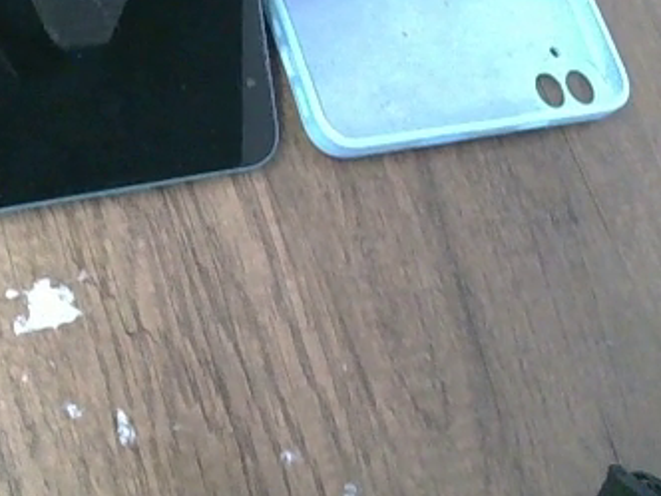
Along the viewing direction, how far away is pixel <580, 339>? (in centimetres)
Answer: 30.9 cm or so.
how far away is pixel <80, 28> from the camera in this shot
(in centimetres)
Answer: About 18.9 cm.
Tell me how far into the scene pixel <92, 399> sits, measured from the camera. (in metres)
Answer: About 0.222 m.
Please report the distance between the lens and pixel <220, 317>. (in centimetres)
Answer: Around 24.7 cm.
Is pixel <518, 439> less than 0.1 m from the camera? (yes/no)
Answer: No
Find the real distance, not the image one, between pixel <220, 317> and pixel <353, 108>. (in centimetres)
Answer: About 9.3 cm.
